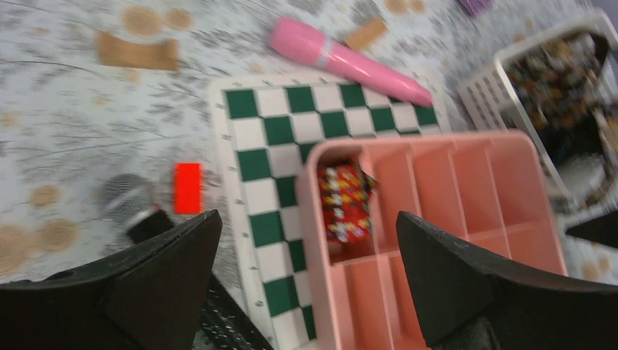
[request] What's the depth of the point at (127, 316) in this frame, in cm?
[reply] Around 7.5 centimetres.
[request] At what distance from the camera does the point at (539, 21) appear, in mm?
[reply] Around 588 millimetres.
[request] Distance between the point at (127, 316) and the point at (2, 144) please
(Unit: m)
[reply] Around 0.329 metres.
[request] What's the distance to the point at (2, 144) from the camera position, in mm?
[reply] Around 288 millimetres.
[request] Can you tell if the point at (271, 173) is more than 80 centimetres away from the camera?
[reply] No.
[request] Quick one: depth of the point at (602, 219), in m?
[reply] Around 0.326 metres.
